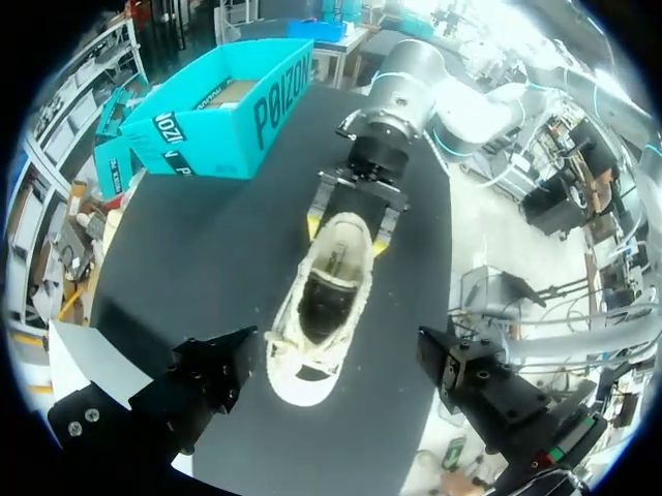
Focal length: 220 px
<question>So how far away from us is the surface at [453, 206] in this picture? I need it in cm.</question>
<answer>133.8 cm.</answer>
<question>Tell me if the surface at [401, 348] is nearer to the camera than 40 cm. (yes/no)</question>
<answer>Yes.</answer>
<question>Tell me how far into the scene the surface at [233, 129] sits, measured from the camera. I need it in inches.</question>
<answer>9.4 in.</answer>
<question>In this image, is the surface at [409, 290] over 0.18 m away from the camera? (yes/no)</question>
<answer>Yes.</answer>
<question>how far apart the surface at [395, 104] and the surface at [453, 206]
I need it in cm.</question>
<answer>132.9 cm.</answer>
